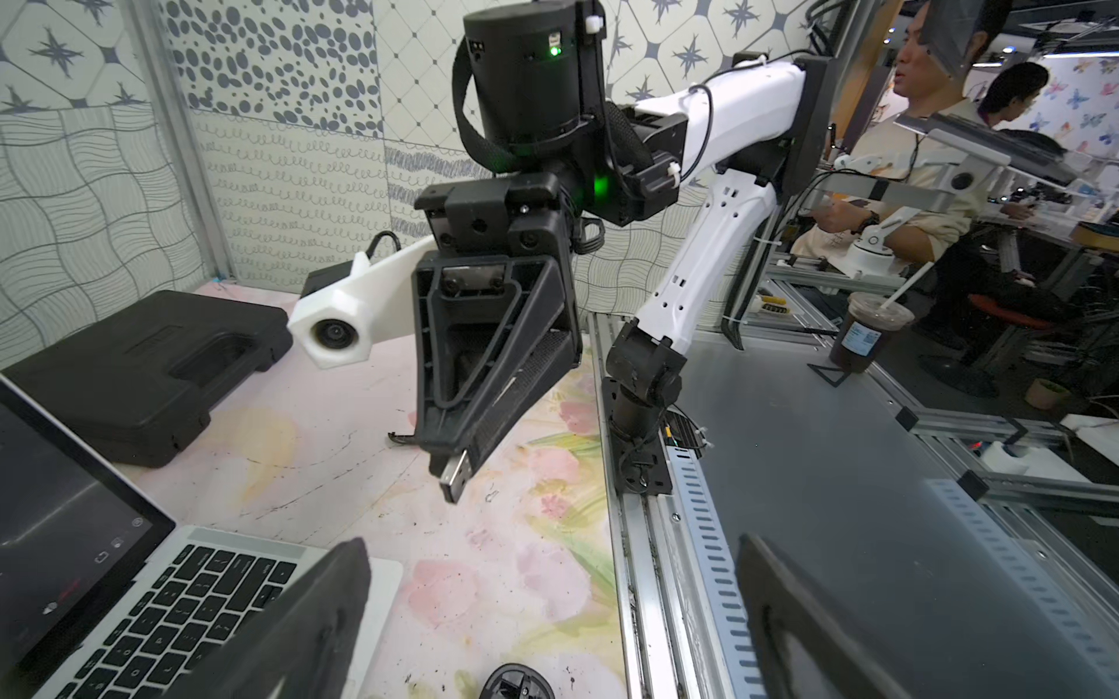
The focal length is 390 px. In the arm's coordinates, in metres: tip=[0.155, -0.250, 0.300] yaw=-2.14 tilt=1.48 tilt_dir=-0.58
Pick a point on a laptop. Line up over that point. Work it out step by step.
Laptop: pixel (130, 590)
Going straight down, the gripper lands: below the image
Error right in the image: about -0.323 m
Error up in the image: about 0.115 m
Image right, in the arm's axes = (cos(yaw), sin(yaw)) = (cos(-2.14), sin(-2.14)) = (-0.539, -0.842)
Image up, in the arm's axes = (-sin(yaw), cos(yaw)) = (0.842, -0.539)
Move = error right * image right + error up * image up = -0.323 * (-0.539, -0.842) + 0.115 * (0.842, -0.539) = (0.271, 0.210) m
Goal = tip + move = (0.155, -0.250) + (0.271, 0.210) = (0.426, -0.040) m
Distance to move = sqrt(0.271^2 + 0.210^2) = 0.343 m
Lined up to begin with (within 0.02 m)? 0.343 >= 0.02, so no
